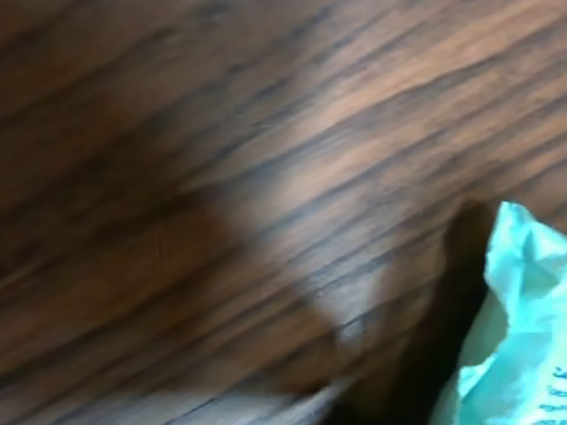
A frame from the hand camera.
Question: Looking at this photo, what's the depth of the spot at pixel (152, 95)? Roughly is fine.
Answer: 8 centimetres

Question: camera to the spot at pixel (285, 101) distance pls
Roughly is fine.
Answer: 8 centimetres

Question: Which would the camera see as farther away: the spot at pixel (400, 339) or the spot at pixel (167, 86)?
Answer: the spot at pixel (400, 339)

